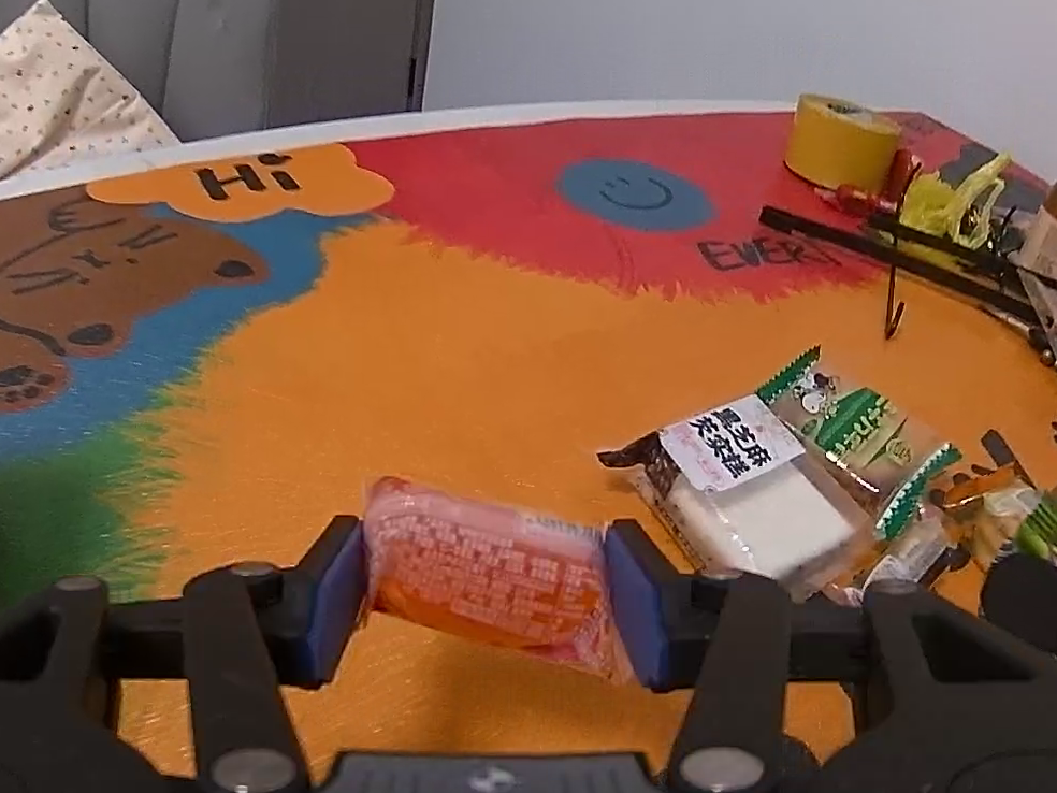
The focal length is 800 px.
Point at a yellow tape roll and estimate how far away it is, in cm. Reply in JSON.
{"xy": [839, 144], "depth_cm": 50.4}
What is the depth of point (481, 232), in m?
0.40
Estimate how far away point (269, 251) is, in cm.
36.6
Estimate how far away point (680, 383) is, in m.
0.33
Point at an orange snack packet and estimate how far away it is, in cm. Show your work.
Position in the image: (498, 576)
Edges: (481, 642), (516, 510)
Size in pixels = sqrt((516 - 481)^2 + (642 - 510)^2) = 137 px
Physical size ≈ 2.6 cm
Depth = focal length * physical size / size in pixels = 800 * 2.6 / 137 = 15.2 cm
